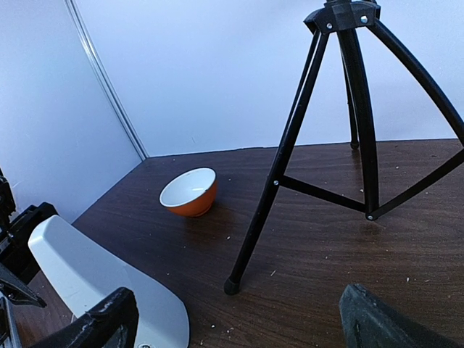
Using the gripper's own axes, the move from the fingertips to the black tripod music stand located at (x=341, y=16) is 8.7 centimeters right, 14.2 centimeters up and 13.9 centimeters forward.
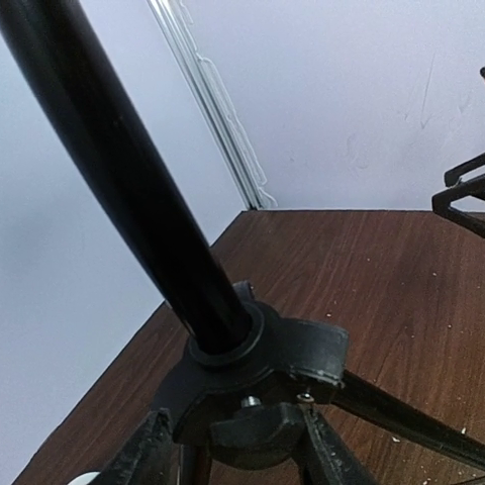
Using the gripper's own axes, the move from the fingertips to the tripod leg located at (x=195, y=464) is 1.2 centimeters left, 1.7 centimeters down and 0.5 centimeters back.
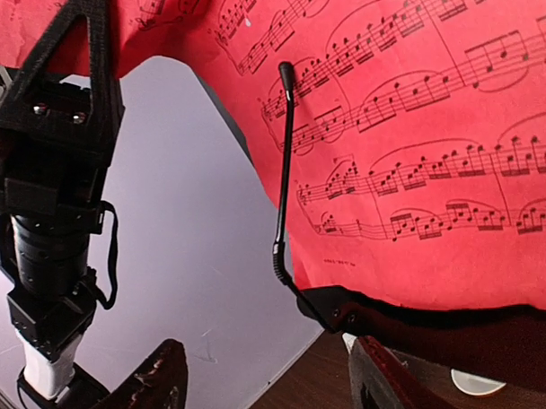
Using the gripper's own axes, the move from the fingertips to the red page is 5.5 centimeters right, 4.2 centimeters up and 2.8 centimeters forward.
